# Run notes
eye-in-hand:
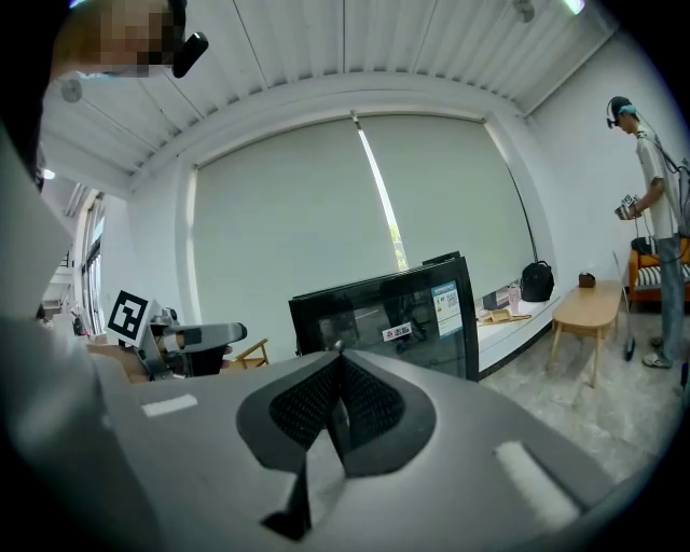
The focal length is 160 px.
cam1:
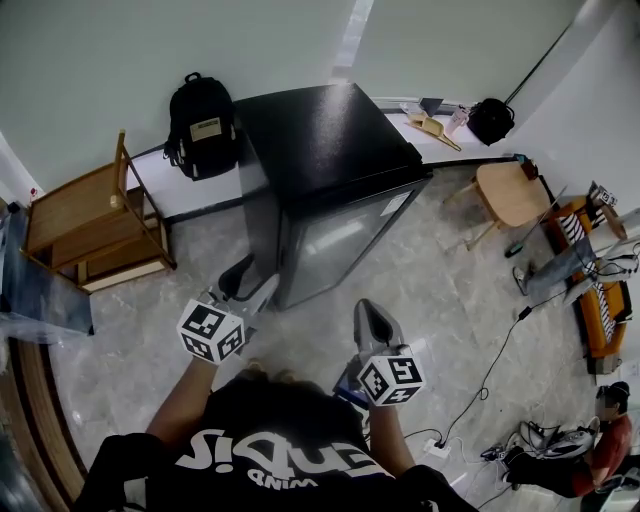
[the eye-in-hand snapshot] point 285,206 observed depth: 1.2 m
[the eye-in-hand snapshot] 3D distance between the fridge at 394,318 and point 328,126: 1.8 m
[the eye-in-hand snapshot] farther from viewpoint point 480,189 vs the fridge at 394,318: point 480,189
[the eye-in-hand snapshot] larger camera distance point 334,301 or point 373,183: point 373,183
